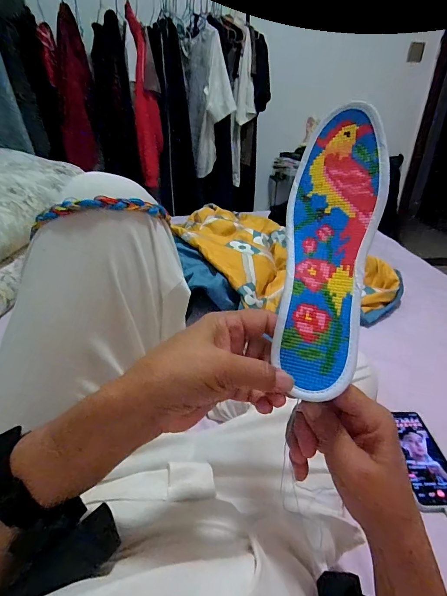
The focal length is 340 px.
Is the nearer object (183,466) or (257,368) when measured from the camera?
(257,368)

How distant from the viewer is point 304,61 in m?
1.64

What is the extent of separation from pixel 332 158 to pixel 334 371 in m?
0.18

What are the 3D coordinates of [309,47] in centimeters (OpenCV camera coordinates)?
(41.4, -120.2, 161.9)

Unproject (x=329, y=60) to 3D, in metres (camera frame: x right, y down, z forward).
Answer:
(0.538, -1.203, 1.709)

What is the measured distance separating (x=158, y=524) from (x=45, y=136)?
1.72m

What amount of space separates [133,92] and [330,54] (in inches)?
39.41

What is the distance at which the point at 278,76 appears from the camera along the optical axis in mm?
1619

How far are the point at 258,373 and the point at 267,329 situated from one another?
0.04 metres

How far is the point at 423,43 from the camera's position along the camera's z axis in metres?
1.84

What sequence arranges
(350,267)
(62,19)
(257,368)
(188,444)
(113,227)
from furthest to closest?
1. (62,19)
2. (188,444)
3. (113,227)
4. (350,267)
5. (257,368)

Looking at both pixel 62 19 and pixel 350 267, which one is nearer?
pixel 350 267

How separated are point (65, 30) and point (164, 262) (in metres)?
1.69

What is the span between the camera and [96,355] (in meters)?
0.32

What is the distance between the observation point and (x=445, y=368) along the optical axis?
76.8 centimetres

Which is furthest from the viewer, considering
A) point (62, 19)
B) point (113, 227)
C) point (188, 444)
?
point (62, 19)

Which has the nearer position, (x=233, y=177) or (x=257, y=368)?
(x=257, y=368)

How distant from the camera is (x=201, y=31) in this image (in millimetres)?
1544

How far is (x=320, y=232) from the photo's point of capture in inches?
11.01

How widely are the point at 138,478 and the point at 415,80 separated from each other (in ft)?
8.02

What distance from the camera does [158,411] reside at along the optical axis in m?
0.21

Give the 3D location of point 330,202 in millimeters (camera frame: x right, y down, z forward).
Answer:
(90, -80, 283)

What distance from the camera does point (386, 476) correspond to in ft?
0.77
